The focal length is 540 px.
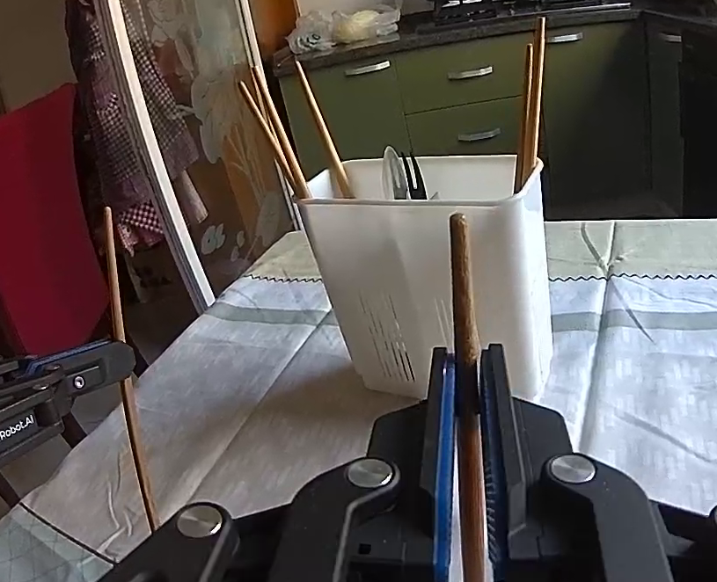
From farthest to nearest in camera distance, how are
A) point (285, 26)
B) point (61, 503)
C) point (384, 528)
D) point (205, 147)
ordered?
1. point (285, 26)
2. point (205, 147)
3. point (61, 503)
4. point (384, 528)

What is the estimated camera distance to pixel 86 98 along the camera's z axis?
1.136 m

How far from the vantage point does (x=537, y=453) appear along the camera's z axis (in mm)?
84

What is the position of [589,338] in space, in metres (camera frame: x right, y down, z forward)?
(0.172, 0.038, 0.382)

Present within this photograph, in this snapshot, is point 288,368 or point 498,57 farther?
point 498,57

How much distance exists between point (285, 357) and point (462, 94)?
4.864ft

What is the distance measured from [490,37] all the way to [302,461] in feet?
5.275

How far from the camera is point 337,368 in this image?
0.437 m

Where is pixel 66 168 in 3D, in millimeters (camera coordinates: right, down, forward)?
(-715, -268, 1147)

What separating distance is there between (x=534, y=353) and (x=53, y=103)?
1.165 m

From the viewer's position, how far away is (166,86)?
1069 millimetres

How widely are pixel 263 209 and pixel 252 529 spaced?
61.14 inches

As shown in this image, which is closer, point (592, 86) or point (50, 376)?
point (50, 376)

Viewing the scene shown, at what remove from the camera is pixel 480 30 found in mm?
1574

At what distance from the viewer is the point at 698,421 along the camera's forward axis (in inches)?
11.18

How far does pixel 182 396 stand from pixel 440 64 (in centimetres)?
151.9

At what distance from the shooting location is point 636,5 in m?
1.479

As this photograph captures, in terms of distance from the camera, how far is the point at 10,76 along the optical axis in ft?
7.795

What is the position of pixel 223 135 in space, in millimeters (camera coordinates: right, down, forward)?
(-363, -395, 1356)

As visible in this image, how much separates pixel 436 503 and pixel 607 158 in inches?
77.70

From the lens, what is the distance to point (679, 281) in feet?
1.315

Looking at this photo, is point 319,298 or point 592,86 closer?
point 319,298

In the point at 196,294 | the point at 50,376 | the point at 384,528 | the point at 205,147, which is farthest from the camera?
the point at 205,147
